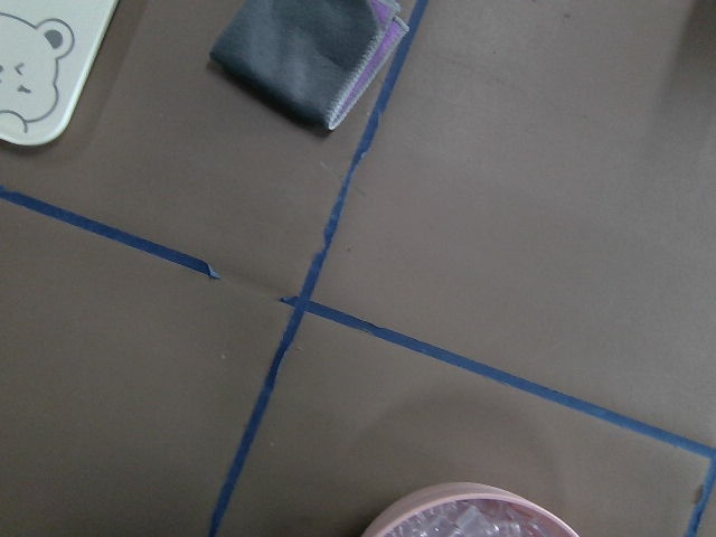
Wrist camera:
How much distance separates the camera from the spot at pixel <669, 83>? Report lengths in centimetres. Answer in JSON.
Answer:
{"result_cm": 47.0}
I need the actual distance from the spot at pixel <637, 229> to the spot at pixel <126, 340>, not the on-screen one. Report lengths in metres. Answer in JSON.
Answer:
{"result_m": 0.457}
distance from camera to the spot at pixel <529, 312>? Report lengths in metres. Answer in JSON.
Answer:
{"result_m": 0.459}
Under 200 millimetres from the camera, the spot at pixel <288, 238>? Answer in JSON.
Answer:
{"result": false}
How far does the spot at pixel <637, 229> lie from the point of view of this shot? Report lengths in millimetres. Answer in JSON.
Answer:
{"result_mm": 466}
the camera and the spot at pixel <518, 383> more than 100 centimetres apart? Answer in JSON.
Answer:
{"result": false}
